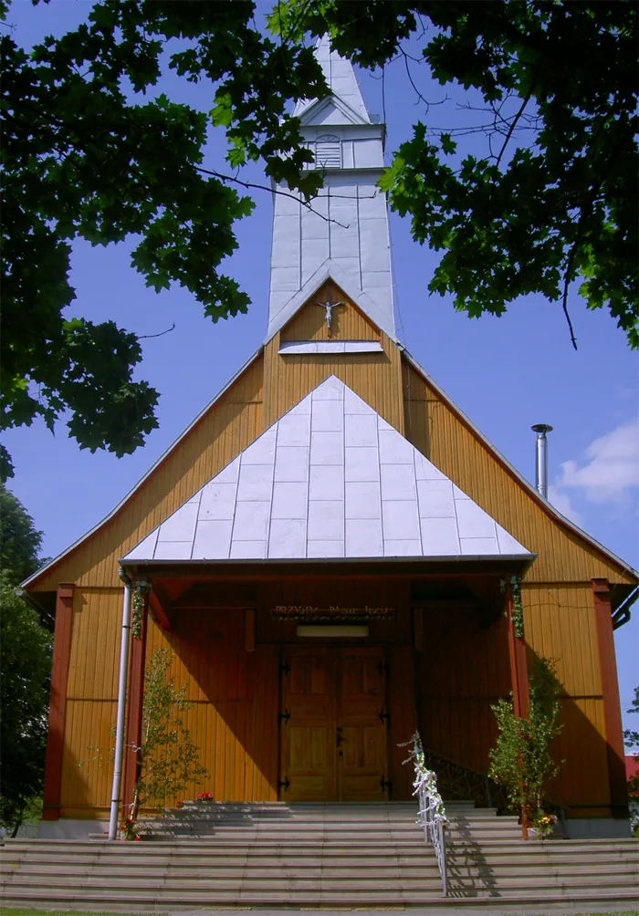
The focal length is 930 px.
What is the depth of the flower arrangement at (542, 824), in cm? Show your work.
Endpoints: (543, 813), (543, 839)
Physical size ≈ 31.4 cm
Size in pixels = 839 − 813 = 26 px
Distance = focal length × physical size / size in pixels = 930 × 31.4 / 26 = 1123.2 cm
